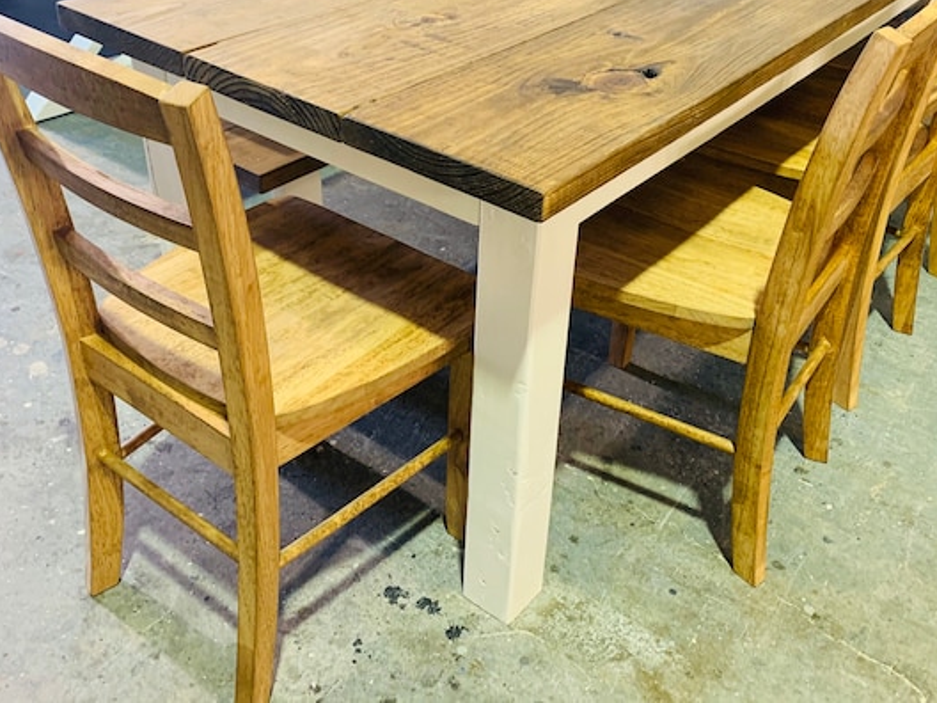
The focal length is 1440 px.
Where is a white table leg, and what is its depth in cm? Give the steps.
Pixel: (517, 403)
Opposite edges: (499, 616), (527, 222)
Span in pixels = √((527 − 499)² + (616 − 222)²) = 395 px
Real span ≈ 55.5 cm
Depth = focal length × real span ÷ span in pixels = 1440 × 55.5 ÷ 395 = 202.3 cm
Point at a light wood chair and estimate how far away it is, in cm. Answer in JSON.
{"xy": [765, 263], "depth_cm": 225.1}
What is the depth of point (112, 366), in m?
1.998
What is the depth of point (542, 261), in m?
1.871
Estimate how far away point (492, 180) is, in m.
1.766
